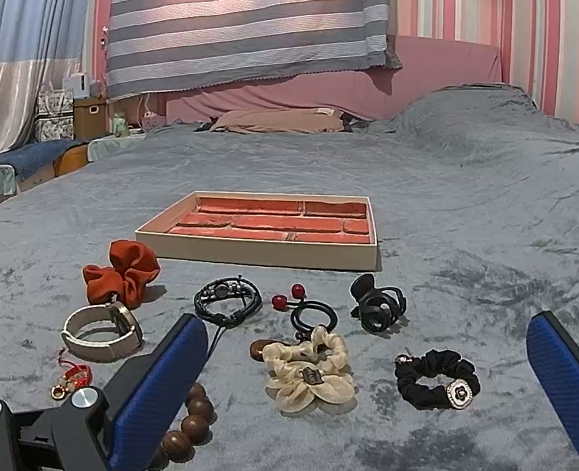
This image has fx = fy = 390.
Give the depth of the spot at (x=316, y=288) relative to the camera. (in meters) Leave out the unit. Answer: 0.445
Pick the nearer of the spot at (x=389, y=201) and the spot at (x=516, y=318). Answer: spot at (x=516, y=318)
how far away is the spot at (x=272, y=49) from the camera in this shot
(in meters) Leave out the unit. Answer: 1.981
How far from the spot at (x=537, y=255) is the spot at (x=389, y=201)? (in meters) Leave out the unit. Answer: 0.354
